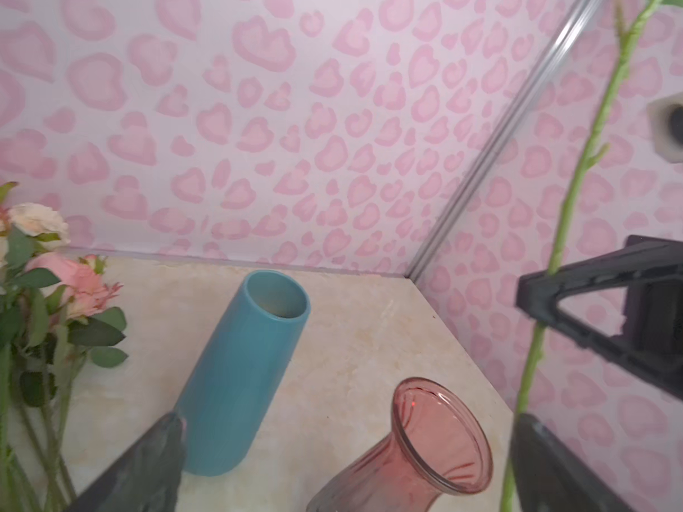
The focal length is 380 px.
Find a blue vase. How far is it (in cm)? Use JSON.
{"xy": [232, 384], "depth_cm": 36.0}
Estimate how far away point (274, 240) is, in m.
0.79
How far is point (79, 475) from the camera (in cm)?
36.6
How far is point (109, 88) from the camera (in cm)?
51.1
